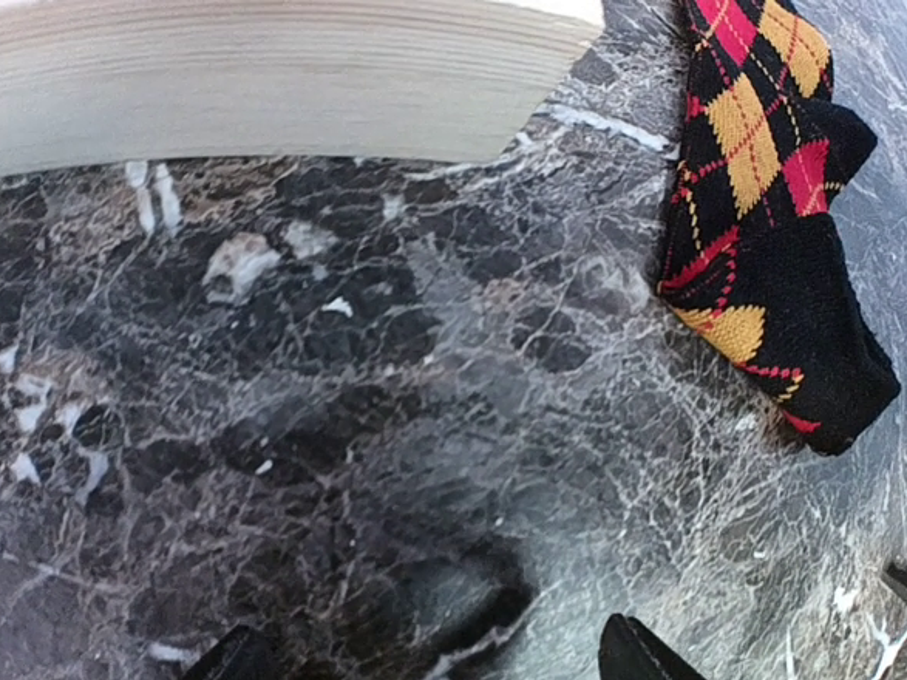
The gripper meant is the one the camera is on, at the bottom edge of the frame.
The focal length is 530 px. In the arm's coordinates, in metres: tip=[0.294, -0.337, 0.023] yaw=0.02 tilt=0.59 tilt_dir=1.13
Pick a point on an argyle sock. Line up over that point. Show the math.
Argyle sock: pixel (754, 277)
Going straight down, the gripper lands at: (419, 631)
Offset right in the image ≈ 0.085 m
Offset up in the image ≈ 0.078 m
Image right, in the arm's axes = (cos(yaw), sin(yaw)) = (cos(0.02), sin(0.02)) = (1.000, 0.020)
Image up, in the arm's axes = (-sin(yaw), cos(yaw)) = (-0.020, 1.000)
Move = offset right * image right + offset up * image up = 0.085 * (1.000, 0.020) + 0.078 * (-0.020, 1.000) = (0.083, 0.080) m
Goal = tip + move = (0.294, -0.337) + (0.083, 0.080) = (0.377, -0.257) m
Length of the move = sqrt(0.083^2 + 0.080^2) = 0.115 m
Lined up before the move (within 0.02 m)? 0.115 >= 0.02, so no
